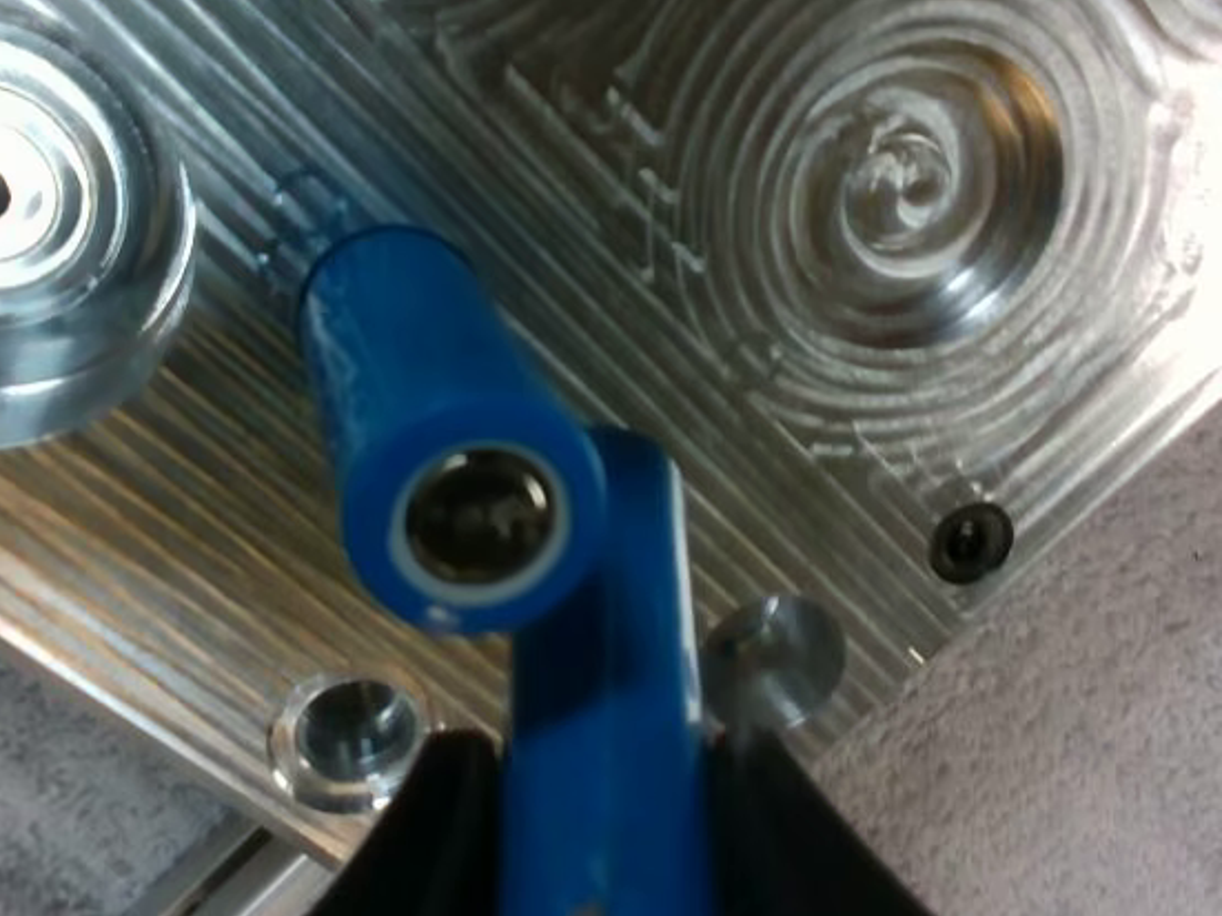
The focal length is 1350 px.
A gripper closing on the blue cylinder located at (471, 480) needs an opening of about 0.017 metres.
From the lens, the blue cylinder located at (471, 480) is about 0.092 metres away.
